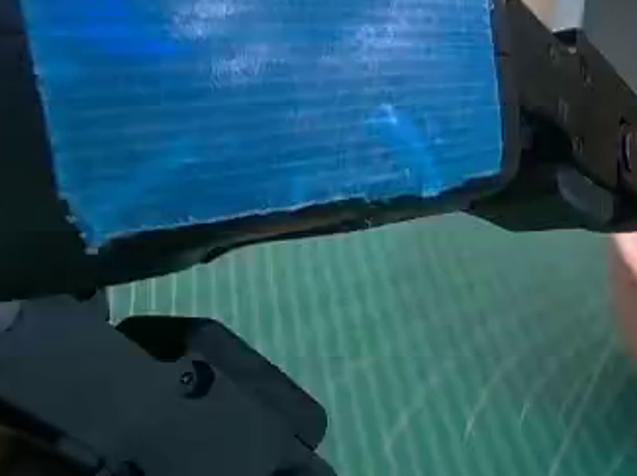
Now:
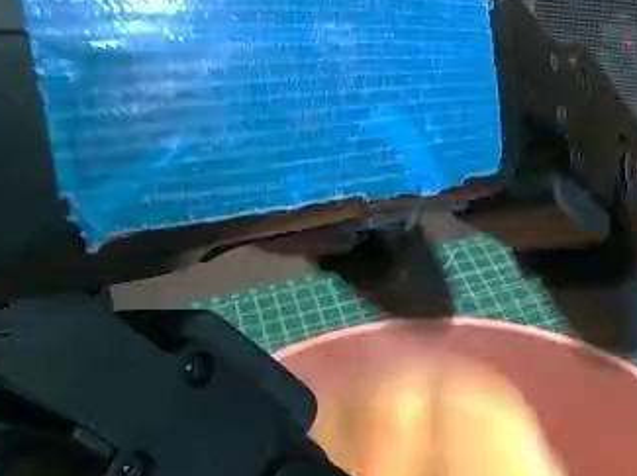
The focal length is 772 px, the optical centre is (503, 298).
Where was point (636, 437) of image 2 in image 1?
out of view
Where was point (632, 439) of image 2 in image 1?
out of view
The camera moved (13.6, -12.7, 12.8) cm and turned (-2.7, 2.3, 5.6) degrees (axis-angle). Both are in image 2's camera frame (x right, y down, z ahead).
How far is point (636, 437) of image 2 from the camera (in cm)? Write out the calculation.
Same point in image 1: out of view, so can't triangulate
Depth ≈ 26.4 cm
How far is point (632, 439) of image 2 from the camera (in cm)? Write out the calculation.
Same point in image 1: out of view, so can't triangulate
Depth ≈ 26.5 cm
